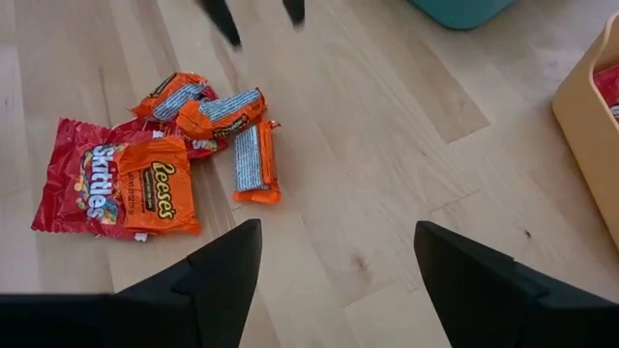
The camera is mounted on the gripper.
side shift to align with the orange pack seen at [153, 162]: left: 13 cm
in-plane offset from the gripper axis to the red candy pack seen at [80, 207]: left: 17 cm, down: 4 cm
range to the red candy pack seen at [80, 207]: 22 cm
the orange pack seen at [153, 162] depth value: 23 cm
